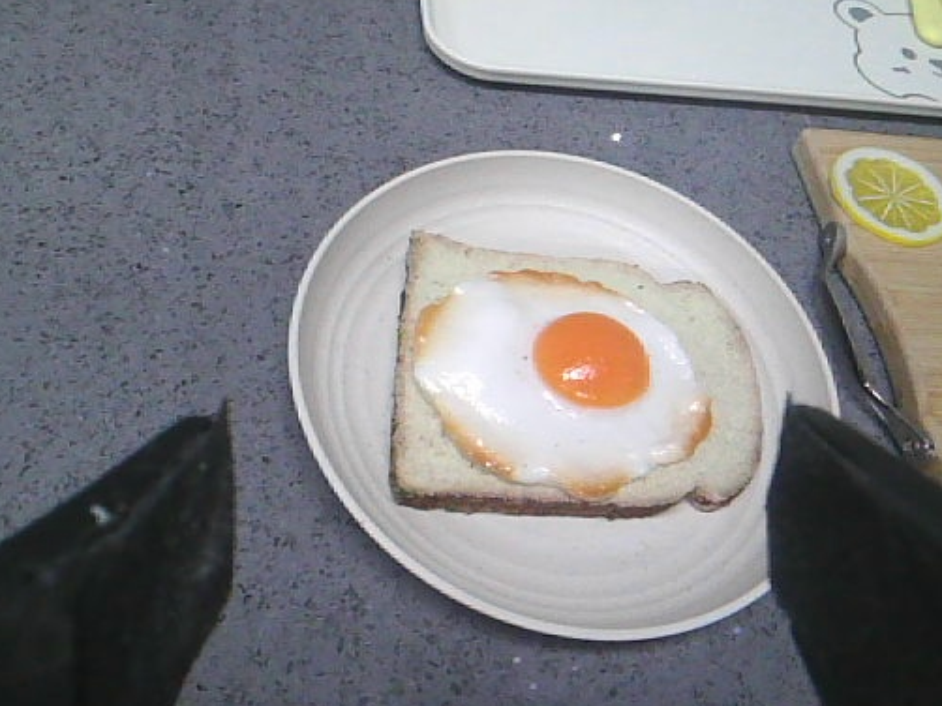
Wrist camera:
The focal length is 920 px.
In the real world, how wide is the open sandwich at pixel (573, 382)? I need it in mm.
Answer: about 132mm
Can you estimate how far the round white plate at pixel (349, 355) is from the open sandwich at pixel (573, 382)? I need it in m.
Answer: about 0.080m
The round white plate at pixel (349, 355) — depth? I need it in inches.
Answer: about 12.9in
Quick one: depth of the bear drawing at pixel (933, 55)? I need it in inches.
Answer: about 21.2in
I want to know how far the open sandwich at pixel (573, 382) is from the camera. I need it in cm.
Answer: about 31.6cm
